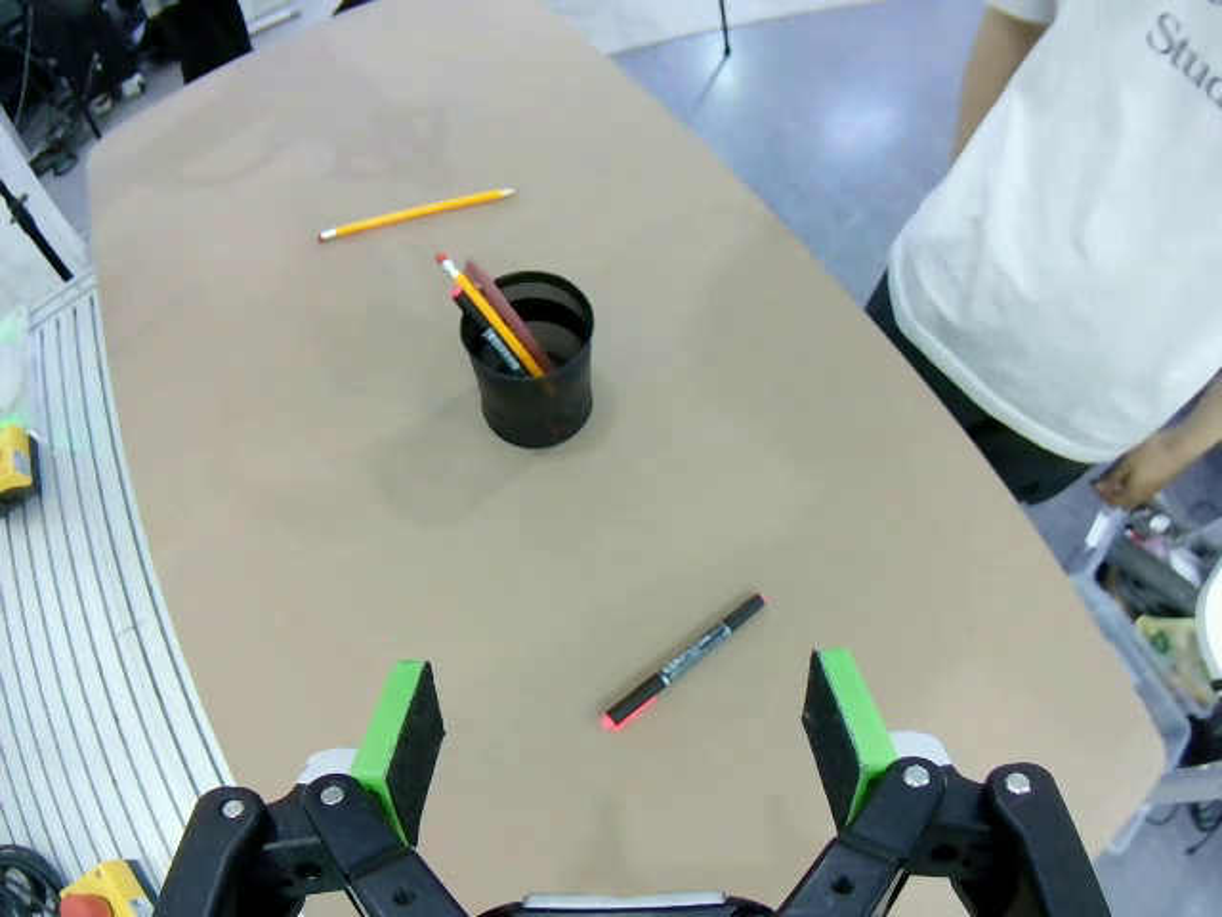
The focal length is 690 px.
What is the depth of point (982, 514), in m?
0.482
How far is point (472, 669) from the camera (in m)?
0.431
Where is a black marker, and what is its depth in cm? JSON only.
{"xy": [686, 661], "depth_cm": 42.7}
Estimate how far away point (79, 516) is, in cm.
59.4
